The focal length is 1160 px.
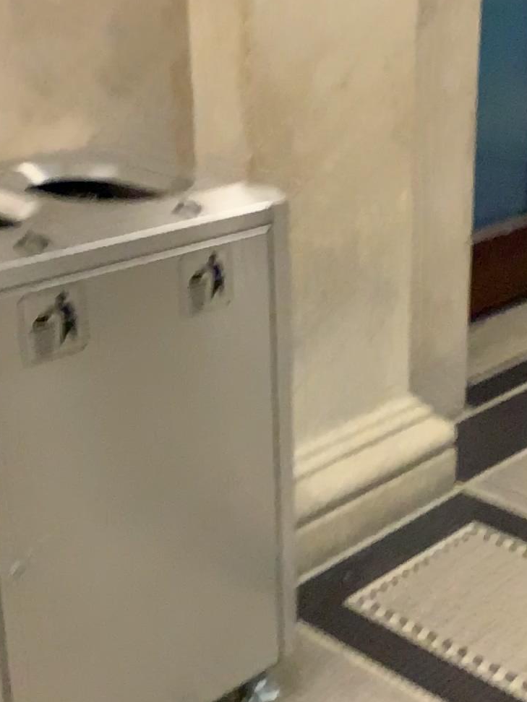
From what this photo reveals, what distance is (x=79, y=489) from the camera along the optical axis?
1.76 meters

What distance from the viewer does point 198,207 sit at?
1.88 m

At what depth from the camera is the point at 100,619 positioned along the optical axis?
6.09ft

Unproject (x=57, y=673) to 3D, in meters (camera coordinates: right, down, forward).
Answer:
(-0.31, 0.49, 1.82)

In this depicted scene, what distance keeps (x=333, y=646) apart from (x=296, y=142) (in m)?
1.07

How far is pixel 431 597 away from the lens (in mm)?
2595

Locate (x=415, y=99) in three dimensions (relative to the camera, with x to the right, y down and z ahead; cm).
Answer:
(40, -66, 301)

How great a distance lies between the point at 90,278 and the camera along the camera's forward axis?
167cm

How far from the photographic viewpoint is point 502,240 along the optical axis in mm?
4413

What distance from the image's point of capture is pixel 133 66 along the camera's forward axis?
235 centimetres

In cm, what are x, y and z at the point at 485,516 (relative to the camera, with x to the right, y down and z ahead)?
(57, 42, 294)

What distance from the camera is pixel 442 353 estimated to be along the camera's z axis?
11.1 ft

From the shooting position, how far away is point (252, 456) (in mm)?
2015
